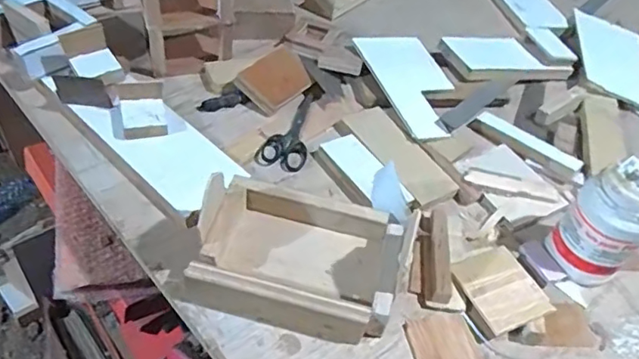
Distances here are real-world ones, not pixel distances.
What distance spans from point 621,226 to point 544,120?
0.952 ft

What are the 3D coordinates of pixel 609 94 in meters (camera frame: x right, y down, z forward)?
(0.440, -0.129, 0.818)

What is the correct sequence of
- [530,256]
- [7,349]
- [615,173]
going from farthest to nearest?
[7,349] → [530,256] → [615,173]

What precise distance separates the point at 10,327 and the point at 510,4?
131.8 cm

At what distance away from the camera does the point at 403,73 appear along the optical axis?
773 mm

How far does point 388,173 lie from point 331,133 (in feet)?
0.526

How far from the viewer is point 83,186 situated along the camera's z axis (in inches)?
24.49

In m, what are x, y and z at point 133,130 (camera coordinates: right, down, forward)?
(-0.225, -0.059, 0.640)

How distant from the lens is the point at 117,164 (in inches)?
25.15

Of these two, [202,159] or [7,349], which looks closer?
[202,159]

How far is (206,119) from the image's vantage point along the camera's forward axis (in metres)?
0.720

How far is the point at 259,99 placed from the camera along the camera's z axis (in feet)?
2.418

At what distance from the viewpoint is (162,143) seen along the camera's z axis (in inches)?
25.48

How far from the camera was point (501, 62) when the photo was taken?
826 mm

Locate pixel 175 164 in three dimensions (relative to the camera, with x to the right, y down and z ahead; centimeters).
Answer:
(-17.5, -1.8, 63.9)

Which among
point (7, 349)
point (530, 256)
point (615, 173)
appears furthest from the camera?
point (7, 349)

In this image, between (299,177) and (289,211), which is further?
(299,177)

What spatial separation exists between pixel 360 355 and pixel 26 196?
135.6cm

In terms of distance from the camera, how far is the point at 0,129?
1581mm

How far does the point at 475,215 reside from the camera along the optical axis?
640mm

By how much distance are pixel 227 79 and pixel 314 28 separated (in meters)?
0.209

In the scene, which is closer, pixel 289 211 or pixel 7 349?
pixel 289 211

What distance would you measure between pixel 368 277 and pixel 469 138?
278 millimetres
